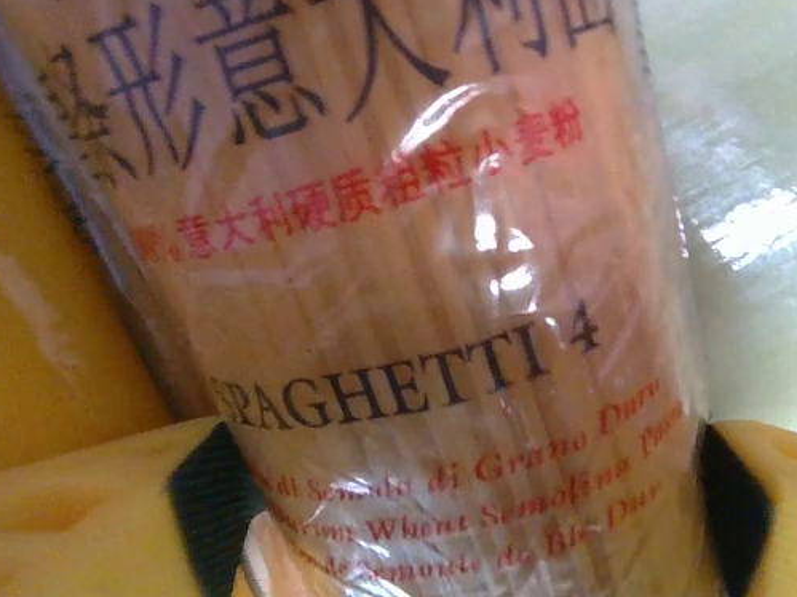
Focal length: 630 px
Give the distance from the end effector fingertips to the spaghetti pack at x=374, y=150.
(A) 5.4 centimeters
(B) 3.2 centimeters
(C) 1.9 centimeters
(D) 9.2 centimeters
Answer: A
